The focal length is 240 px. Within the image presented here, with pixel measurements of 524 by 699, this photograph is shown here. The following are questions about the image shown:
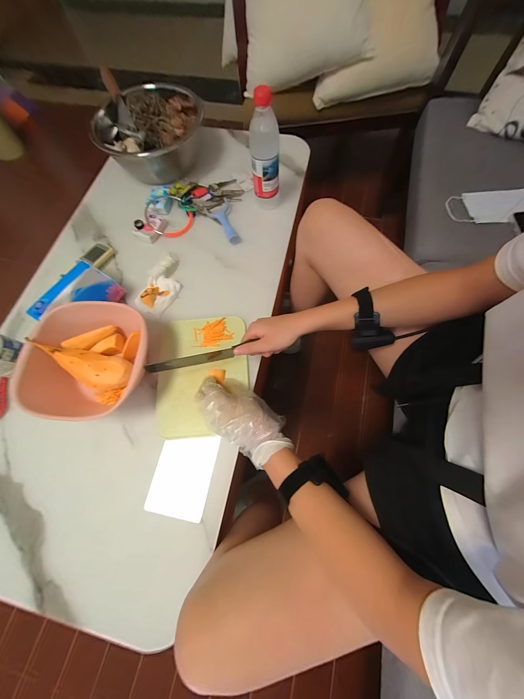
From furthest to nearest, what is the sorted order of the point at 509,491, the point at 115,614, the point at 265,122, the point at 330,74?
1. the point at 330,74
2. the point at 265,122
3. the point at 115,614
4. the point at 509,491

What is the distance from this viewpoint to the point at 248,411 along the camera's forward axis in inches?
14.53

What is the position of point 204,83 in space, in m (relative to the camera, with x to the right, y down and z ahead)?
(-0.314, -1.449, 1.285)

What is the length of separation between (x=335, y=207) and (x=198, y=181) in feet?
1.477

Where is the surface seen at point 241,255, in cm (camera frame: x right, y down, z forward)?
(-5.2, -24.0, 60.3)

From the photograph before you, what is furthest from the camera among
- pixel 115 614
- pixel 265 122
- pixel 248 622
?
pixel 265 122

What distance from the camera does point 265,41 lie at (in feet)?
2.350

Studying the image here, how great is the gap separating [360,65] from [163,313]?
2.962 feet

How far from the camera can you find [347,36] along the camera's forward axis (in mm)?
699

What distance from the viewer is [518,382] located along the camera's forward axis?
0.237 m

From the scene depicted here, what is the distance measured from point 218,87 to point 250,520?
2009 millimetres

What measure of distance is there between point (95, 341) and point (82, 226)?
1.271 feet

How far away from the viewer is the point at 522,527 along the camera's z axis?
0.189m

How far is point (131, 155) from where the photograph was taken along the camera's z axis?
0.574 m

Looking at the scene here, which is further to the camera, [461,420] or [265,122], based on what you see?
[265,122]

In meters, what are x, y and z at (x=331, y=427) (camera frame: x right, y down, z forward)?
(0.231, 0.258, 0.785)

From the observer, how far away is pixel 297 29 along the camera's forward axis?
27.45 inches

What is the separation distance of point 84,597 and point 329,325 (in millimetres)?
567

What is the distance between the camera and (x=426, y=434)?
0.330 metres

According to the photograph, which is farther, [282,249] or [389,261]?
[282,249]

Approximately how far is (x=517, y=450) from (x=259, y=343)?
1.053 feet

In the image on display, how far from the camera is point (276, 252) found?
0.623m
